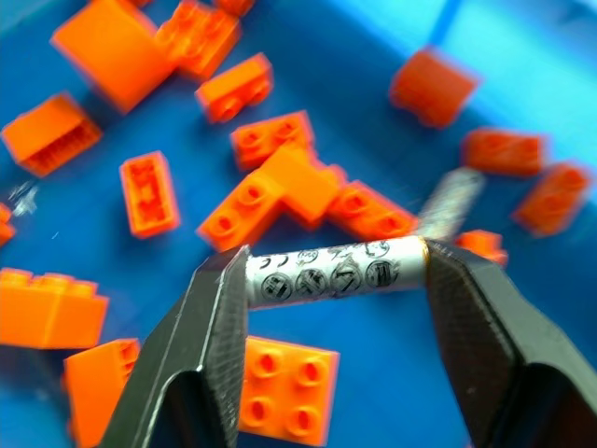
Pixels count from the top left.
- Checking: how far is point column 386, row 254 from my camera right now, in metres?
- It's 0.098 metres away.
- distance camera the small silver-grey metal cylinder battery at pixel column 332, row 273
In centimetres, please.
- The small silver-grey metal cylinder battery at pixel column 332, row 273 sits about 9.9 centimetres away.
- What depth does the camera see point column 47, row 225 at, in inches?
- Around 6.1 inches.
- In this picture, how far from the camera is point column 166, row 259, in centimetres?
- 15.0 centimetres.
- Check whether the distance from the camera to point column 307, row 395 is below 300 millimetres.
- Yes.
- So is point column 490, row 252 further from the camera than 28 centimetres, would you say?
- No.
